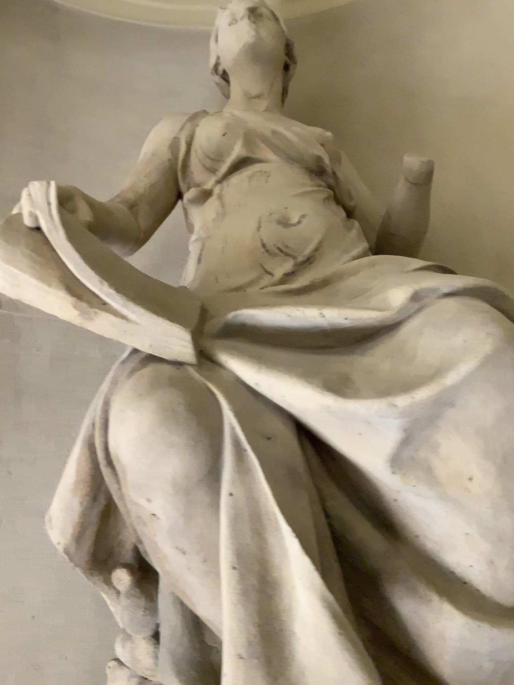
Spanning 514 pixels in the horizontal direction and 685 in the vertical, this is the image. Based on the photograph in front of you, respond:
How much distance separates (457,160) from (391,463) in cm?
200

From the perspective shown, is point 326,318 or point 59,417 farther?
point 59,417

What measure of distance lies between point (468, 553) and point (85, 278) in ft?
2.94

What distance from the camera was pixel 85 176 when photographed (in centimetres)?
268

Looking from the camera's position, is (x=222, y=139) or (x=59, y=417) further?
(x=59, y=417)

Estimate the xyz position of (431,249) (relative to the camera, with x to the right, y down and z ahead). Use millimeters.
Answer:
(784, -416, 2611)

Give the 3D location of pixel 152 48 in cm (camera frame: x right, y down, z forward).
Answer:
(-58, -160, 316)

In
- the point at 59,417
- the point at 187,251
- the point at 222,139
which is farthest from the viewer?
the point at 187,251

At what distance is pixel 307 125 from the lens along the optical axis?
2289mm

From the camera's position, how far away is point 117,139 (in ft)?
9.31

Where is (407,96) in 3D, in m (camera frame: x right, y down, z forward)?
(0.74, -1.21, 2.85)

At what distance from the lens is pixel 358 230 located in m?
1.93

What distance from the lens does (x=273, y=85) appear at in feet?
7.84

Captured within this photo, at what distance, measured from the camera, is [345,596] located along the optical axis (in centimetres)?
111

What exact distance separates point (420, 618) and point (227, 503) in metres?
0.41

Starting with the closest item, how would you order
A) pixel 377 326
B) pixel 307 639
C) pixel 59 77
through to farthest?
pixel 307 639, pixel 377 326, pixel 59 77

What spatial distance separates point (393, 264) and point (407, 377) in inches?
21.4

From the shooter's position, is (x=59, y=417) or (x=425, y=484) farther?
(x=59, y=417)

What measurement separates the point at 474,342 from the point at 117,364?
0.71 metres

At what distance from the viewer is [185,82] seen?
10.3ft

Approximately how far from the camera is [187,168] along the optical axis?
2125mm

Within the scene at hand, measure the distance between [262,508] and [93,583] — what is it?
2.14 feet

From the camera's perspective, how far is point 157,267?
259 cm
